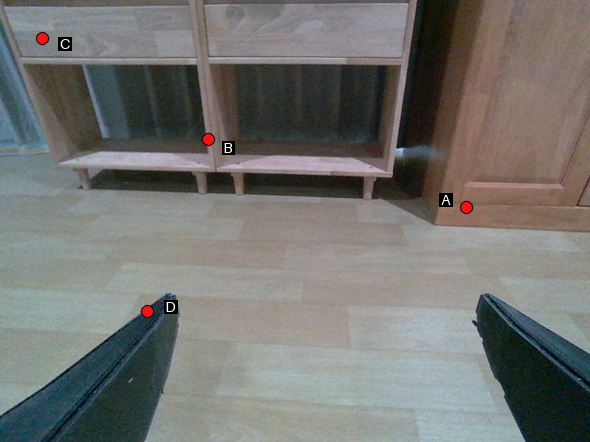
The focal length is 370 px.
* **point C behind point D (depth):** 101.7 cm
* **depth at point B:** 128.4 cm
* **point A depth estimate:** 114.8 cm
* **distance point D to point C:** 138.4 cm
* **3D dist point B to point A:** 88.7 cm
